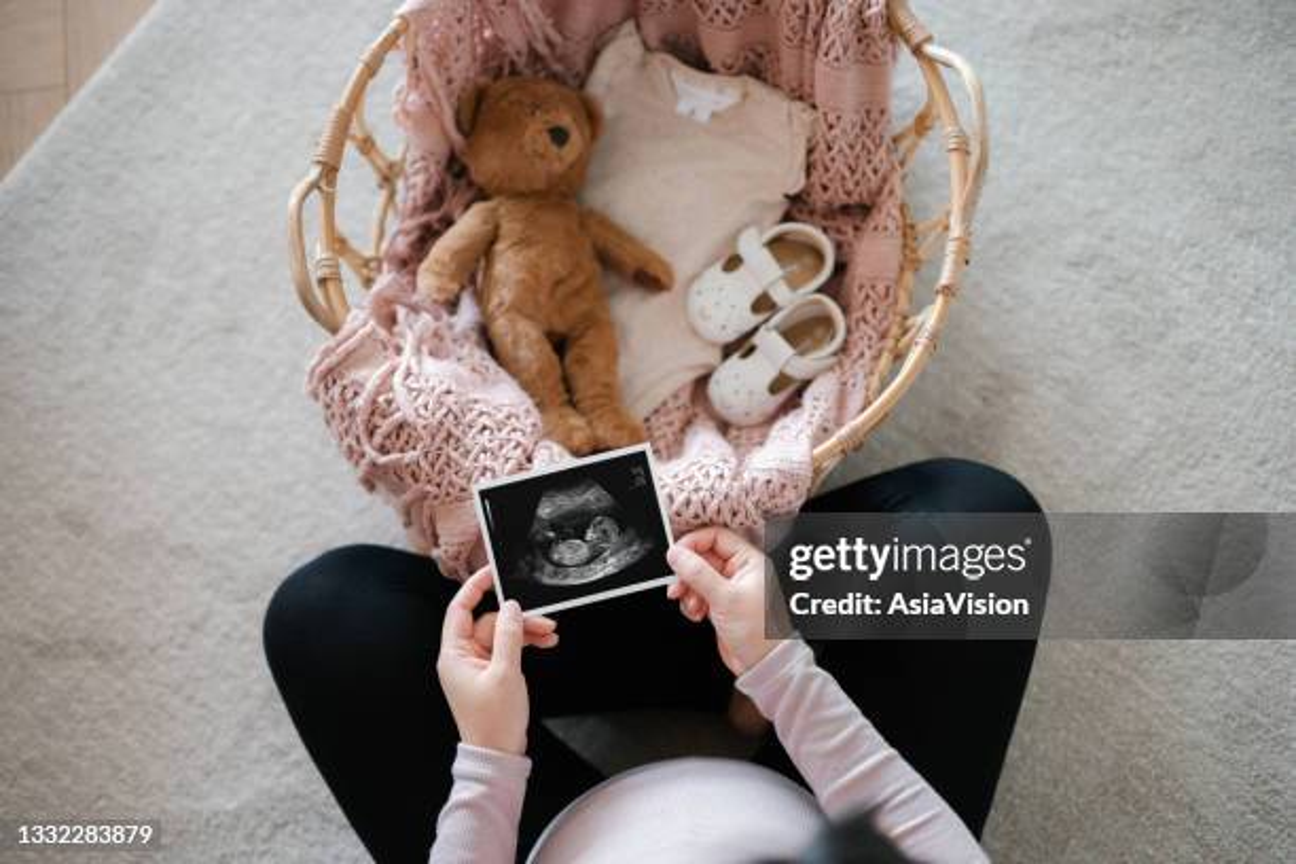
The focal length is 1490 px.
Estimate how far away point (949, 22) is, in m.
1.528
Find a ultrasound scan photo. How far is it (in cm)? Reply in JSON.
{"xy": [577, 530], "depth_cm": 110.0}
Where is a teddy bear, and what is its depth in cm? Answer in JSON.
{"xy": [541, 255], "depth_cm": 124.6}
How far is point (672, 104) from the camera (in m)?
1.347
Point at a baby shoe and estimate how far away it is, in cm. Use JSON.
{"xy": [778, 361], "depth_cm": 127.1}
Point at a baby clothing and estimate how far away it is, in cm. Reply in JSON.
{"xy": [682, 191], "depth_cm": 133.2}
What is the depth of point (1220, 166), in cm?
147.9
